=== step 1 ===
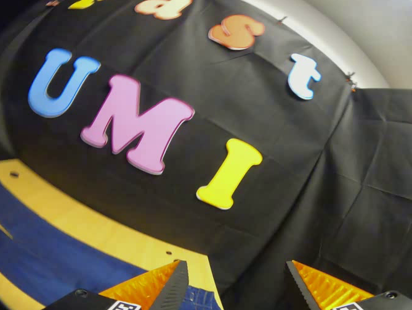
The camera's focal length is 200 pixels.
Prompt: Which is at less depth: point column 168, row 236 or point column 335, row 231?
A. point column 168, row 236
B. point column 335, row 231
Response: B

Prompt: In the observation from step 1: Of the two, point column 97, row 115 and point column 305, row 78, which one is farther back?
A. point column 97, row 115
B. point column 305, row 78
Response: B

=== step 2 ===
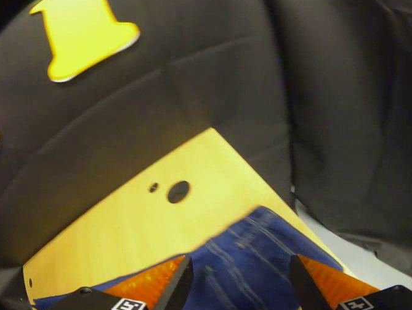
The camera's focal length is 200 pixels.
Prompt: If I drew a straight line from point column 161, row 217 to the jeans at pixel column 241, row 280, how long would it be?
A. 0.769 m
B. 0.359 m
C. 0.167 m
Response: C

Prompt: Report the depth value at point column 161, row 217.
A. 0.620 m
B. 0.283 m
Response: B

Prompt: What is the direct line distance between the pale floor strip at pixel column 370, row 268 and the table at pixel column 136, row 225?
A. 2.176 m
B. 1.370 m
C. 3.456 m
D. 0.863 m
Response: D

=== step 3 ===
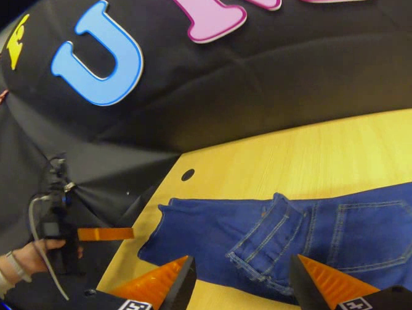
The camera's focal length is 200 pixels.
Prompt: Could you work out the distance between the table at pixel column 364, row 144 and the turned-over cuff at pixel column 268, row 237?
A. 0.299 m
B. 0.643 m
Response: A

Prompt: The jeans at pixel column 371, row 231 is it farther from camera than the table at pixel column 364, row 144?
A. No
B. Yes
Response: A

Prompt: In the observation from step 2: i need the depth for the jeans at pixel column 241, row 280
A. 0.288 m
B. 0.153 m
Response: B

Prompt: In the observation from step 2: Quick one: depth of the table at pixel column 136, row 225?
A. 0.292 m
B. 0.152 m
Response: A

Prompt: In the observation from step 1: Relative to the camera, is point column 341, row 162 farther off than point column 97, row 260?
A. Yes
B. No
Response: A

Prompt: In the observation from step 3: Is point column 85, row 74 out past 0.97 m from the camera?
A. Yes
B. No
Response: B

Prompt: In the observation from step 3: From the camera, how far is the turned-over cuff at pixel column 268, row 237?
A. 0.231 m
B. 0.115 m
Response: A

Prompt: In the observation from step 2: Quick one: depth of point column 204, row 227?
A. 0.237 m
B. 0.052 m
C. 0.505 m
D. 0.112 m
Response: A

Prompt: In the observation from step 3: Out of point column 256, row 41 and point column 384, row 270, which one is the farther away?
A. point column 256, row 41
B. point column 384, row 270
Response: A

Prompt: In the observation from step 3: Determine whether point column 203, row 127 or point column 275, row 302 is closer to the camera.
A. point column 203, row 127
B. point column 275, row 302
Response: B

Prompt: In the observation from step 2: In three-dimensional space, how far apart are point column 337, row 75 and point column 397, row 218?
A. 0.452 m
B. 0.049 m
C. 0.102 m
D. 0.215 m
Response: A

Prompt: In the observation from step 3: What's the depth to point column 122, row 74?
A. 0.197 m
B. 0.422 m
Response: B

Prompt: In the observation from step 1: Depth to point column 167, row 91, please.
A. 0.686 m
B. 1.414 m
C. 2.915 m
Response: A

